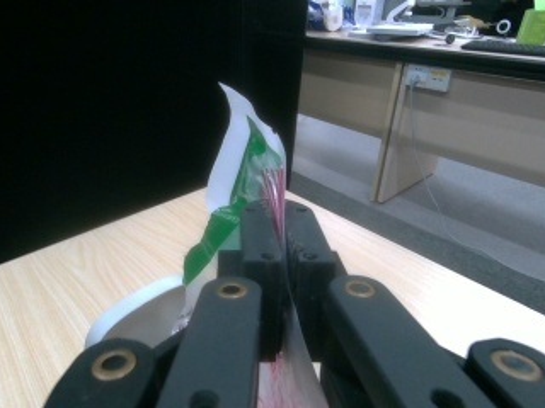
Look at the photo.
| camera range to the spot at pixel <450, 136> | 1606 mm |
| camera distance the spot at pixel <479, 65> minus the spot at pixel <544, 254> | -661 mm |
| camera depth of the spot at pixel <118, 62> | 982 mm |
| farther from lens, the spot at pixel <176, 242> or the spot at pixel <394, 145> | The spot at pixel <394, 145> |
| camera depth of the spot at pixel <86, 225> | 1085 mm |
